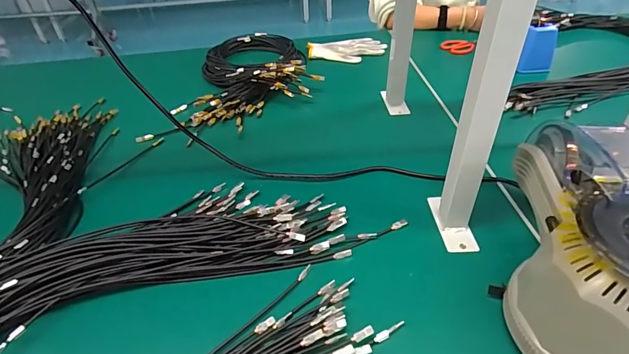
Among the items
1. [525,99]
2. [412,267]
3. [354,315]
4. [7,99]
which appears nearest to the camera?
[354,315]

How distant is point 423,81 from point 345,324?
1.977 ft

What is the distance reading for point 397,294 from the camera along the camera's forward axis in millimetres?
432

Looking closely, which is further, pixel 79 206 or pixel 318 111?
pixel 318 111

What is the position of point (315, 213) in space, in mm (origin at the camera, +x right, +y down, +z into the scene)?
(1, 51, 527)

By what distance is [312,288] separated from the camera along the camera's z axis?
44.6cm

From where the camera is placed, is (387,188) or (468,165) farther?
(387,188)

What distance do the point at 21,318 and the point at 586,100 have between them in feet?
3.181

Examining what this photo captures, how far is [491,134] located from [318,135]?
34.9 centimetres

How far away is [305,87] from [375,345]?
55.2cm

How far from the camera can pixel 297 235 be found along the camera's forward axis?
0.481 m

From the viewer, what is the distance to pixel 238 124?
74.7cm

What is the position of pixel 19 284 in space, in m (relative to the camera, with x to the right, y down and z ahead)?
(-0.347, 0.127, 0.440)

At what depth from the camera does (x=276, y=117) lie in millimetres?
755

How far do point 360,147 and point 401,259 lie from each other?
10.44 inches

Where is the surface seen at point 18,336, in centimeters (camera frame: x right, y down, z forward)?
(-32.0, 17.2, 40.4)

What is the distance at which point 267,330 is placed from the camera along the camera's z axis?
0.401m

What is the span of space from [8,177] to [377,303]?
2.249 feet

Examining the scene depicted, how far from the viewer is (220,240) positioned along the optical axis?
49.0 centimetres

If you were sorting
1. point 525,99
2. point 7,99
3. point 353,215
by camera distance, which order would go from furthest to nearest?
point 7,99 > point 525,99 > point 353,215

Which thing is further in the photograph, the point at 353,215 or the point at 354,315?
the point at 353,215

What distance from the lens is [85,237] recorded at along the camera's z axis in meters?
0.496

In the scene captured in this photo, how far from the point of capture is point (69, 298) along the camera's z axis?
43.7 cm
